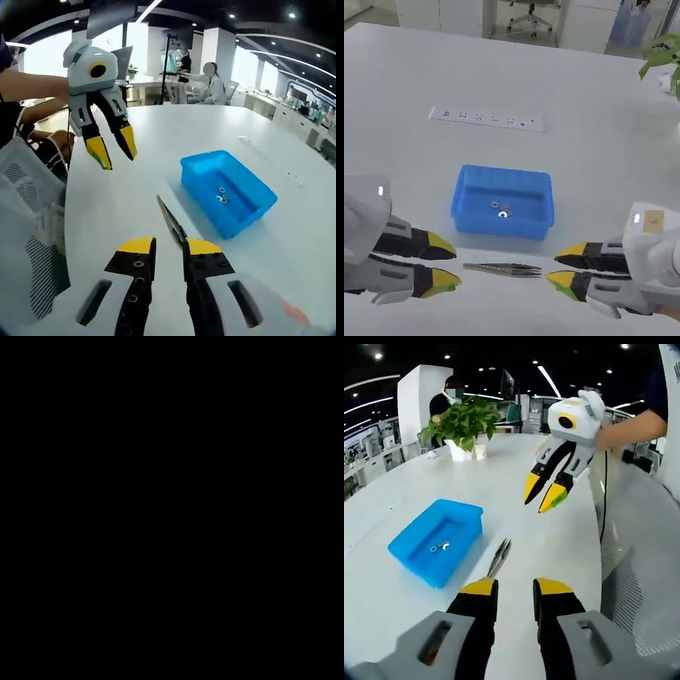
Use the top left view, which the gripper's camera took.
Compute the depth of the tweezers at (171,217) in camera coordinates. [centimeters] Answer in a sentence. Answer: In this image, the depth of the tweezers at (171,217) is roughly 24 centimeters.
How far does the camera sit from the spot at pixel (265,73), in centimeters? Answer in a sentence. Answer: The picture puts the spot at pixel (265,73) at a depth of 368 centimeters.
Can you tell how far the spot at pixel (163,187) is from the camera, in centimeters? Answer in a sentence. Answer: The distance between the lens and the spot at pixel (163,187) is 29 centimeters.
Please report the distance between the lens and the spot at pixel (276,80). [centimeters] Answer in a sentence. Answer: The distance from the camera to the spot at pixel (276,80) is 377 centimeters.
